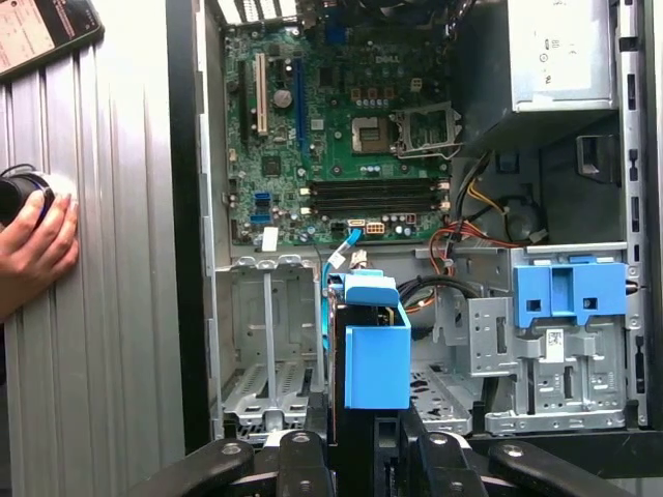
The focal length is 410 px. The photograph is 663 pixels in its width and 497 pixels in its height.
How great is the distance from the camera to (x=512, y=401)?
12.42 inches

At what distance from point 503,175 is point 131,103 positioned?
1.425 feet

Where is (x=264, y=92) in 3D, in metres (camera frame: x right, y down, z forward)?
(-0.072, -0.173, 0.438)

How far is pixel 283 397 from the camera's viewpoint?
1.138 ft

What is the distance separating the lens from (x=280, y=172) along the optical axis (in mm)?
448

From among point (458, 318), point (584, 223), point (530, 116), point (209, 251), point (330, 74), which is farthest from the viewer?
point (330, 74)

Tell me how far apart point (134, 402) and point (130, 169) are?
0.27 metres

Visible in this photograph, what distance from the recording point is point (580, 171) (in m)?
0.31

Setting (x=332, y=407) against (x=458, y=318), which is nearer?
(x=332, y=407)

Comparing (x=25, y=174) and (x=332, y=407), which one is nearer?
(x=332, y=407)

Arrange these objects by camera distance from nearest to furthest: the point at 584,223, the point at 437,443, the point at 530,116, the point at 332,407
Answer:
1. the point at 437,443
2. the point at 332,407
3. the point at 530,116
4. the point at 584,223

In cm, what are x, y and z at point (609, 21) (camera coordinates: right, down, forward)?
(21.3, -17.9, 31.1)

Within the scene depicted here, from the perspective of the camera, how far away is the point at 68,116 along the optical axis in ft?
1.53

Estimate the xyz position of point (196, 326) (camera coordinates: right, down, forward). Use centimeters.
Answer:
(-9.8, 5.3, 29.6)

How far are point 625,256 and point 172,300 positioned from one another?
1.446 feet

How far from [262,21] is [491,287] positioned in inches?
14.27

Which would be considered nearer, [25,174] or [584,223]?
[584,223]

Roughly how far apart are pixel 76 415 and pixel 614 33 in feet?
2.11

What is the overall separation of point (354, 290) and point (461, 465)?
0.06 metres

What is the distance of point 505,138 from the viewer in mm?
388

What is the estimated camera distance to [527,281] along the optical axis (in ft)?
0.99

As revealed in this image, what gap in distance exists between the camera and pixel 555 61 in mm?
312

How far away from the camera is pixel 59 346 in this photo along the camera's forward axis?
46.8cm
